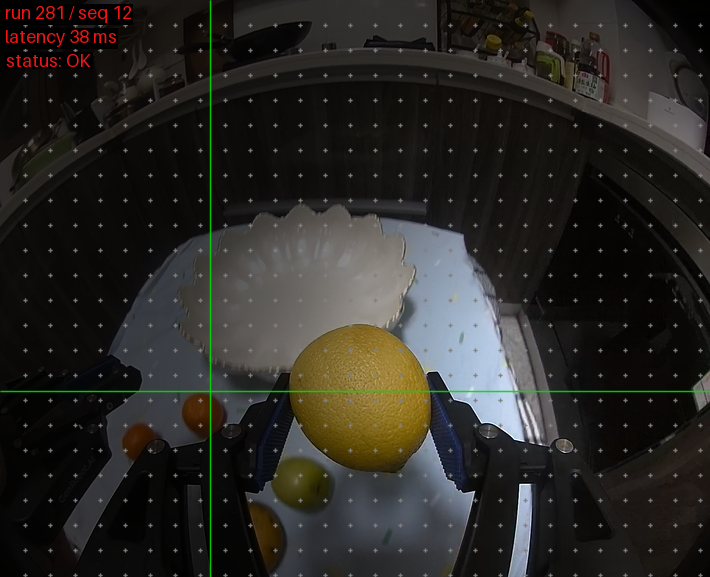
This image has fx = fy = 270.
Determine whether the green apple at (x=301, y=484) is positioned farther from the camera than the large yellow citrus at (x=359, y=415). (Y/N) Y.
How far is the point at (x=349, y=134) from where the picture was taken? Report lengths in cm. 53.2
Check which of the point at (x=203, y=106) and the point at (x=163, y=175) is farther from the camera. point at (x=163, y=175)
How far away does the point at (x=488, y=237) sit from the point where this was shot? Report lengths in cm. 68.1
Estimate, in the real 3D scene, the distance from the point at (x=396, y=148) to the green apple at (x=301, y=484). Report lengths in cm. 63.0
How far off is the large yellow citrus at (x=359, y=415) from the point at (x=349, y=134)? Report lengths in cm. 61.6
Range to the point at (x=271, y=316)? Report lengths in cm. 33.2
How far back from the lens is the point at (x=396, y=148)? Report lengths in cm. 54.5
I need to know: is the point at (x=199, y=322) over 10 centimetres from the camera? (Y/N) Y.
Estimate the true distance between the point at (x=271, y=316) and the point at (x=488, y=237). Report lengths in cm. 61.7
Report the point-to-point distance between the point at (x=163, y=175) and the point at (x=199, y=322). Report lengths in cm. 67.4
